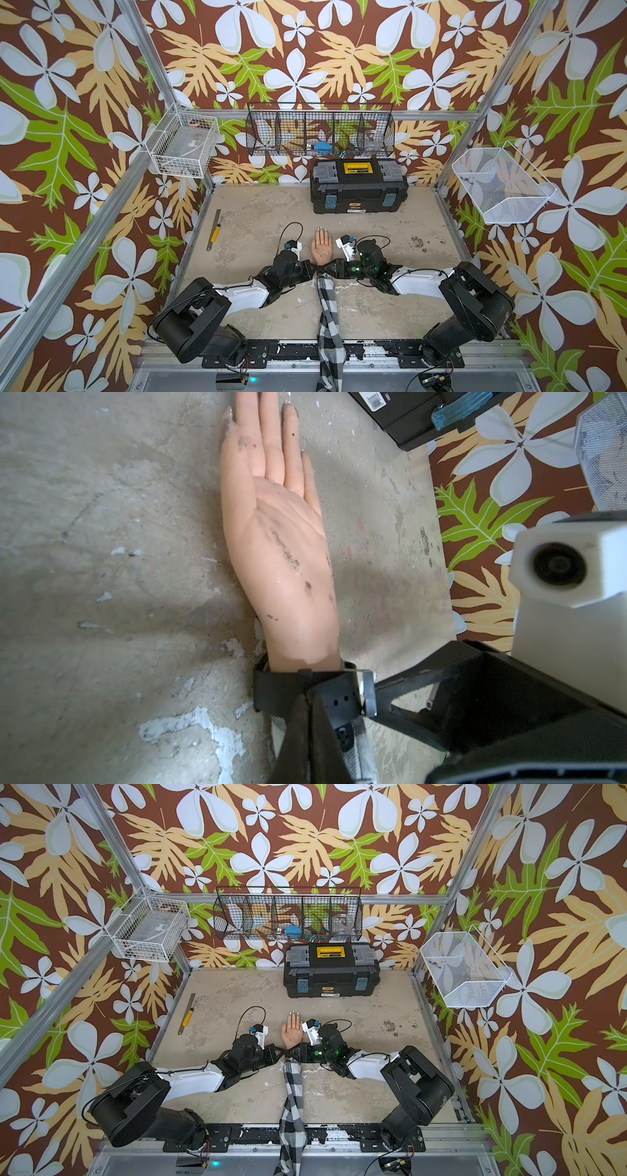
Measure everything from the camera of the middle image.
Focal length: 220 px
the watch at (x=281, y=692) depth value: 115 millimetres
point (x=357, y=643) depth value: 233 millimetres
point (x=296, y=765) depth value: 61 millimetres
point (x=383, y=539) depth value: 318 millimetres
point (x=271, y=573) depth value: 108 millimetres
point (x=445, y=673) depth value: 128 millimetres
